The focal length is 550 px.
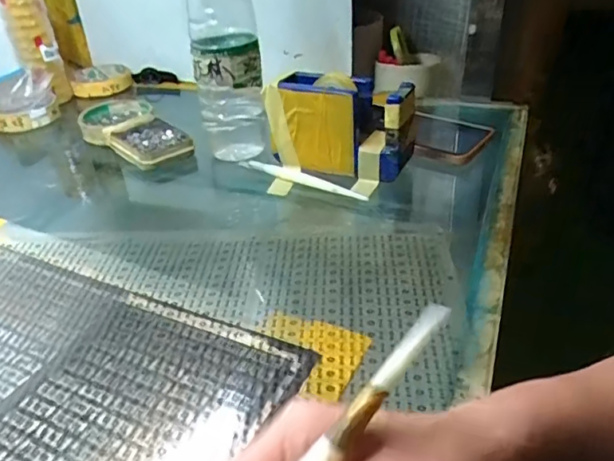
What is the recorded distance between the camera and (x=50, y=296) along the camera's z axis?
388 millimetres

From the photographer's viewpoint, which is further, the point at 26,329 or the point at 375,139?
the point at 375,139

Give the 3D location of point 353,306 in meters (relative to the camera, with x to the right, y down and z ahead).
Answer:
(0.030, 0.049, 0.353)

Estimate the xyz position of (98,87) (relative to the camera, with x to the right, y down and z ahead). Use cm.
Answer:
(-29.7, -20.4, 78.3)

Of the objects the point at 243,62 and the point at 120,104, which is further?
the point at 120,104

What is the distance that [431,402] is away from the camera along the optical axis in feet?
0.96

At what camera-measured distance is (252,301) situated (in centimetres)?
36.6

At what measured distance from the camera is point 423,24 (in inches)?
29.60

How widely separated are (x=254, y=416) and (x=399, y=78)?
1.870 feet

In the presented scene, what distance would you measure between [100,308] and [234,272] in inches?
3.66

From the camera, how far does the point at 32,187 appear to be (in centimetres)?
78.9

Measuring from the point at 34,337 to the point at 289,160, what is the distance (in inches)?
11.17

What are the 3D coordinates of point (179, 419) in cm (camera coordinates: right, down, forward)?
(-6.7, 9.9, 28.7)

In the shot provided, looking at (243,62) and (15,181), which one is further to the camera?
(15,181)

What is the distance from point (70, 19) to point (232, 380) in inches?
28.69

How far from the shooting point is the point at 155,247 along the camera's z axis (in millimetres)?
430

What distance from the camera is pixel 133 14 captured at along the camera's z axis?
29.72 inches

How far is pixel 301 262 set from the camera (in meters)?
0.40

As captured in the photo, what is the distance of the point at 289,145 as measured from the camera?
53.2cm

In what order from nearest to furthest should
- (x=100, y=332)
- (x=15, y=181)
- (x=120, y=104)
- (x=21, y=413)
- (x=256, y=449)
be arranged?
(x=256, y=449), (x=21, y=413), (x=100, y=332), (x=120, y=104), (x=15, y=181)

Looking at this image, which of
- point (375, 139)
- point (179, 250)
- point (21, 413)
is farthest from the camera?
point (375, 139)

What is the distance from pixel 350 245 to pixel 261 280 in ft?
0.24
